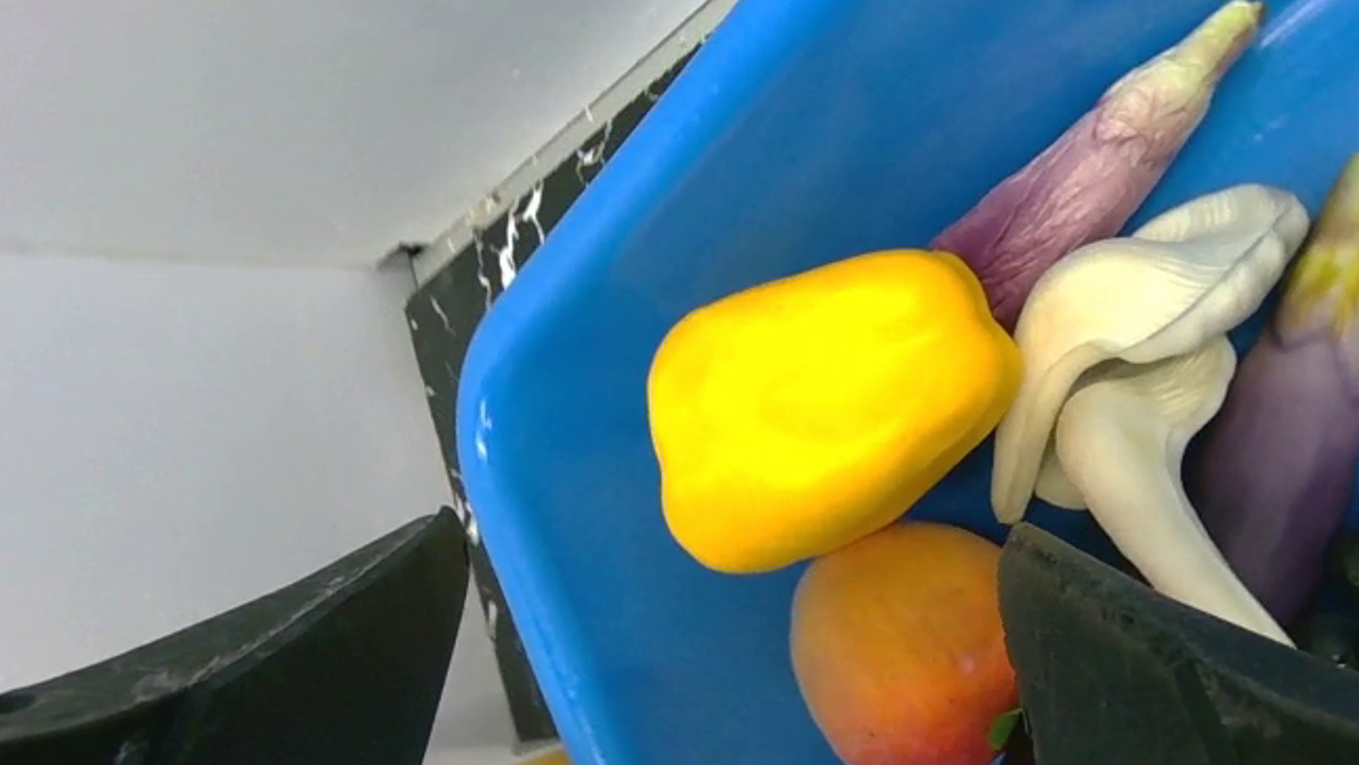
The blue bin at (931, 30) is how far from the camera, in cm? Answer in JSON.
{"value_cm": 19.0}
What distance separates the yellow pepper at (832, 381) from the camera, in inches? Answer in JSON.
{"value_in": 8.0}
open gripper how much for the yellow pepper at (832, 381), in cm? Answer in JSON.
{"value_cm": 8.6}
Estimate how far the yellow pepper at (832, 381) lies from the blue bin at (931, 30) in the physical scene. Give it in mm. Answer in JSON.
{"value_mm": 77}
